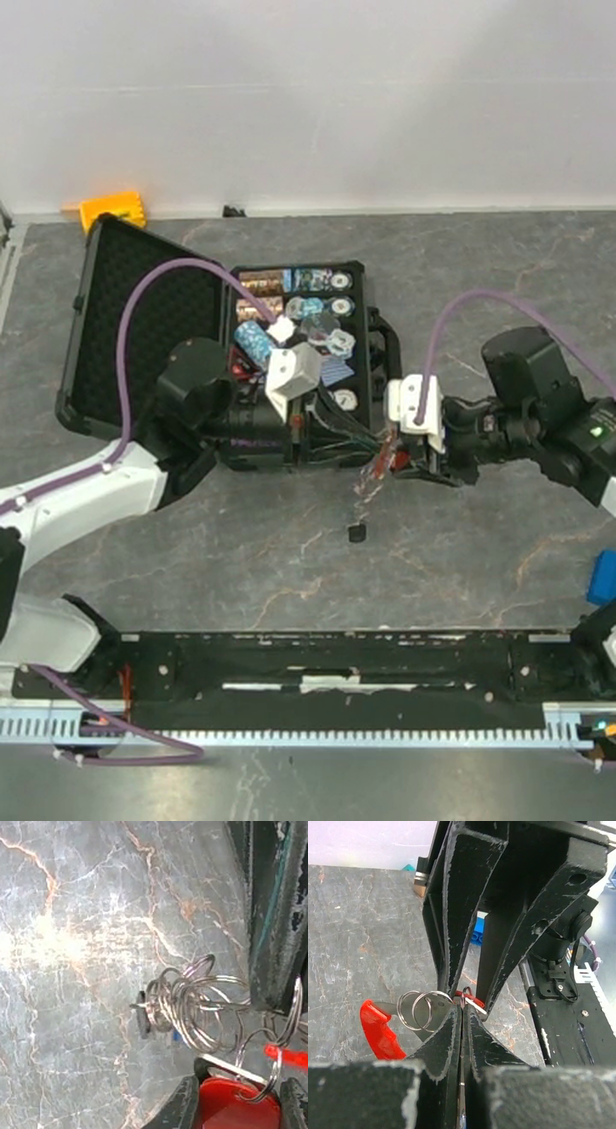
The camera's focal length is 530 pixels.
[request] Straight-line distance, the red key @ <242, 1127> to the point at <284, 928>? No need to be exact.
[reply] 6 cm
[request] Depth estimate for the red key @ <242, 1127>, please. No need to be exact.
[reply] 13 cm
[request] How far away does the point at <303, 913> sit from the point where this was shot? No need to be exact.
[reply] 10 cm
[request] Tell me the distance from the viewpoint to the point at <20, 1021>. No need to be exact.
[reply] 34 cm
[request] Which is further into the scene, the point at <284, 928> or the point at <93, 886>?
[reply] the point at <93, 886>
[request] Find the depth of the point at <25, 1047>. No need to be exact.
[reply] 33 cm
[request] Work out how far the point at <267, 868> is from the camera's viewpoint. No need to be exact.
[reply] 11 cm
